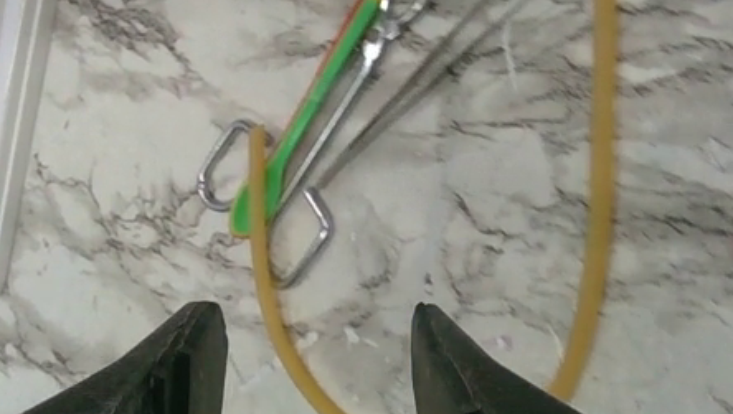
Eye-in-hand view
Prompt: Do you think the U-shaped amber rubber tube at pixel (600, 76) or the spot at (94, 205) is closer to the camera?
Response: The U-shaped amber rubber tube at pixel (600, 76).

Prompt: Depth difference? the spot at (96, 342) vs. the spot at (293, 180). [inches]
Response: 3.5 in.

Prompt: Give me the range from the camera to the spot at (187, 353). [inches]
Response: 4.4 in.

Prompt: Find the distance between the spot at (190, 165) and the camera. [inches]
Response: 14.0 in.

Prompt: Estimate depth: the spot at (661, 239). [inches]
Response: 9.6 in.

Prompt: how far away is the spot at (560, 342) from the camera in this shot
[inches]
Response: 10.4 in.

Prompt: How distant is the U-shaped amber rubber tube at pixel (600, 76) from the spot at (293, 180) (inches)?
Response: 5.4 in.

